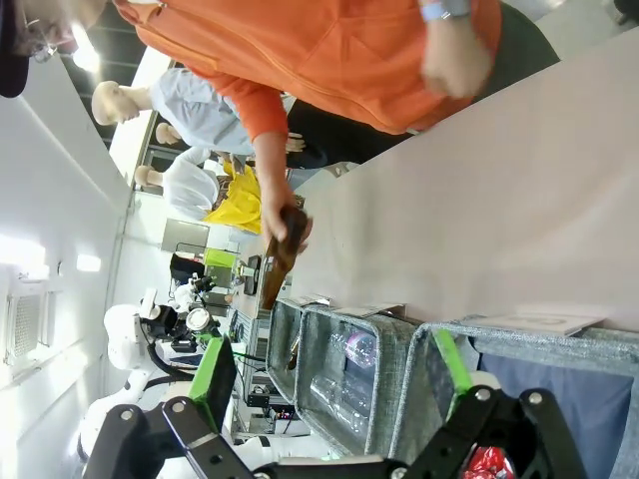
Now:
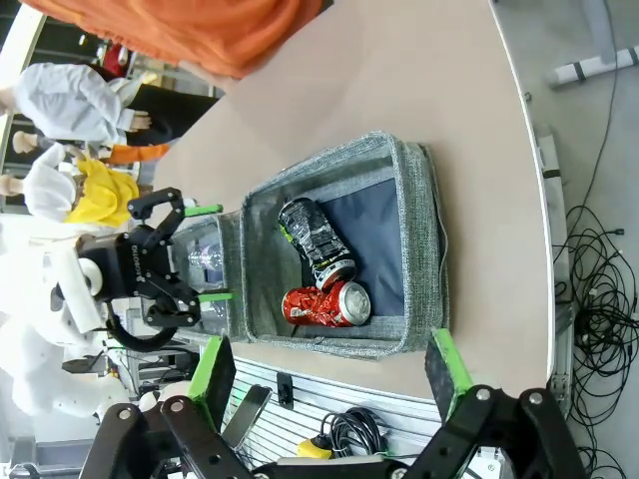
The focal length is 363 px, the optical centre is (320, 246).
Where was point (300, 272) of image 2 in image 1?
hidden
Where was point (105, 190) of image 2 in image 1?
[250, 195]
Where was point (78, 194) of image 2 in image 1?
[220, 195]
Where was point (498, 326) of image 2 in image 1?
out of view
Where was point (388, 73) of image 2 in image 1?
out of view
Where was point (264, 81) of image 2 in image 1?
[453, 144]
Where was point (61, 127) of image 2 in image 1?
[202, 138]
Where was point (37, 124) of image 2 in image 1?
[176, 130]
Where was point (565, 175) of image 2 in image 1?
out of view
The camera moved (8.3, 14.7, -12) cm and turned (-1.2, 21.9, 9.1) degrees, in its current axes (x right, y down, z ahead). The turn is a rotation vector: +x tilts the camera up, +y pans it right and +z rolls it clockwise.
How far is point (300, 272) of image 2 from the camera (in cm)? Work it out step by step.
Same point in image 1: hidden, so can't triangulate
Depth: about 55.1 cm
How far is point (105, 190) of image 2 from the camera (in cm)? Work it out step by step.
Same point in image 1: (250, 195)
Lens distortion: too large to triangulate
Depth: about 220.1 cm
